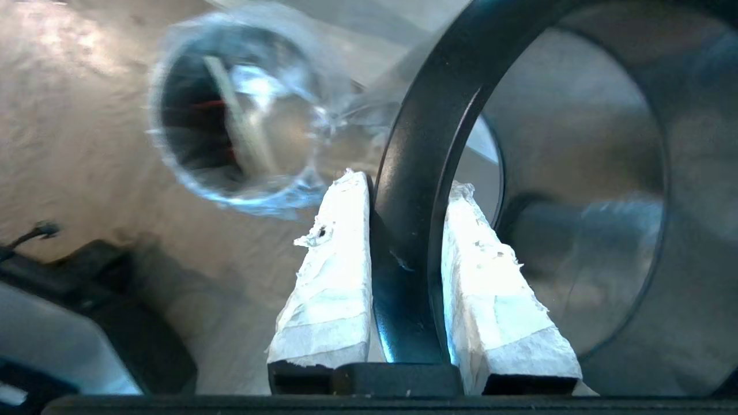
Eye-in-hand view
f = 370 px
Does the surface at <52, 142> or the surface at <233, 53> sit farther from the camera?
I think the surface at <52, 142>.
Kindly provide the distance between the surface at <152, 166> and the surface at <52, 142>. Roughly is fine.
Best guess: 184 mm.
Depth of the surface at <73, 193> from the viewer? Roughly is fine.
It's about 702 mm away.
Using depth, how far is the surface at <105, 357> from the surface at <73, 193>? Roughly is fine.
Roughly 369 mm in a straight line.
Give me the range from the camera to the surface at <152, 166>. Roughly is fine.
Maybe 708 mm.
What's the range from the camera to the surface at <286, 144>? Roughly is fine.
It's roughly 502 mm from the lens.
